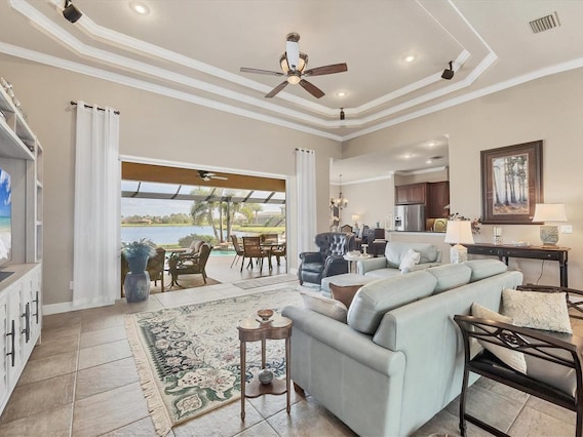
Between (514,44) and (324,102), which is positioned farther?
(324,102)

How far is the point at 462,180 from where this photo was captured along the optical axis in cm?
495

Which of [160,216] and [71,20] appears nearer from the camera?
[71,20]

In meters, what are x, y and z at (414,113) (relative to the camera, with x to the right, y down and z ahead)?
(2.43, -2.08, 5.59)

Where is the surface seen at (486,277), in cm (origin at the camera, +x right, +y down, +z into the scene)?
(157, 48, 228)

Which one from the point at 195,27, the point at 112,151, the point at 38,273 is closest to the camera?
the point at 38,273

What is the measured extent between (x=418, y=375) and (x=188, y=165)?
454 cm

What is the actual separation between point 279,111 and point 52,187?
3.81m

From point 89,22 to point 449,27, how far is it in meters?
4.07

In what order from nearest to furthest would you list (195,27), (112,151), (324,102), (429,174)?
(195,27) < (112,151) < (324,102) < (429,174)

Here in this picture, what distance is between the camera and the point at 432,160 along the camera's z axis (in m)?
7.96

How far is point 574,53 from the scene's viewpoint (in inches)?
141

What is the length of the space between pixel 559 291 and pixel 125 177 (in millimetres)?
6928

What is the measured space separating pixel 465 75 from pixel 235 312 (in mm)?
4860

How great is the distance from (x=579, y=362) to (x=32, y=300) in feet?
12.2

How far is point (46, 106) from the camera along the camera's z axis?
12.4 ft

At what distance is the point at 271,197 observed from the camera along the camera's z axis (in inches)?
442

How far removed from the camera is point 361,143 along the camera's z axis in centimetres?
674

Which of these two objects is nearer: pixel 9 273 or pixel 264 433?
pixel 264 433

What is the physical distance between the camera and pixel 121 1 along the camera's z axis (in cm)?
296

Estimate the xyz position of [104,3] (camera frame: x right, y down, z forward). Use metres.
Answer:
(-1.96, -2.25, 2.99)

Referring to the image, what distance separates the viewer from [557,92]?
394 cm

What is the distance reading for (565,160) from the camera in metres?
3.89
